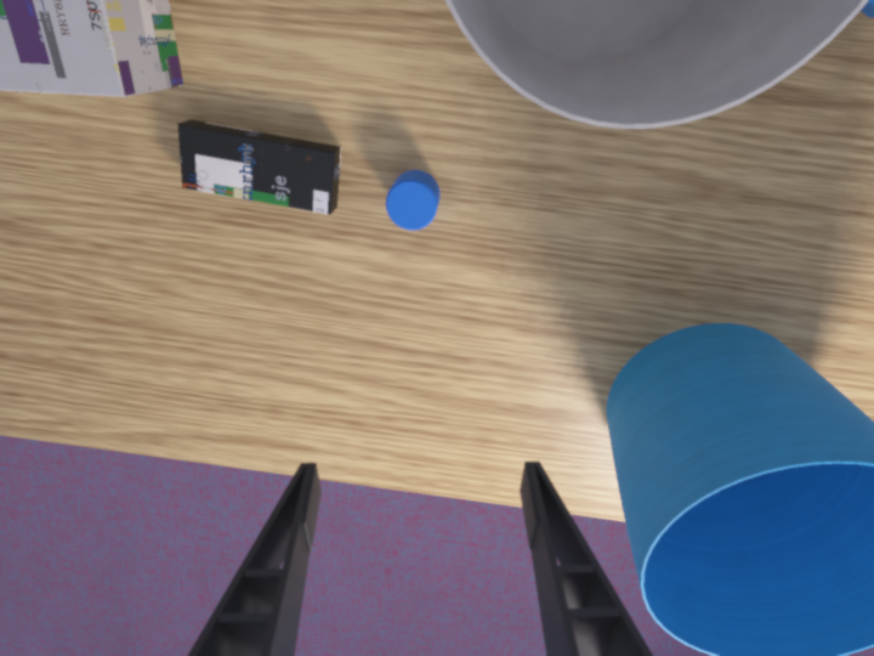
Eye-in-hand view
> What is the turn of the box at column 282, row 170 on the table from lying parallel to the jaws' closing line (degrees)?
8 degrees
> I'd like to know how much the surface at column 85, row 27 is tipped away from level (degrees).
0 degrees
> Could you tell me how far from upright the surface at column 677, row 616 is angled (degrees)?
1 degree
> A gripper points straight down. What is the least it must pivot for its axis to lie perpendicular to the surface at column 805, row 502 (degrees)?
86 degrees
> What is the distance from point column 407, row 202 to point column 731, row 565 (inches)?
11 inches
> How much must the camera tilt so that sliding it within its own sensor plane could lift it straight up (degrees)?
61 degrees
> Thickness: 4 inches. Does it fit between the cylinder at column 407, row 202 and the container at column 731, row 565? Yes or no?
Yes
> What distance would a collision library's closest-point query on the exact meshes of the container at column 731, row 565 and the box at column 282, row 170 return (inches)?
8 inches
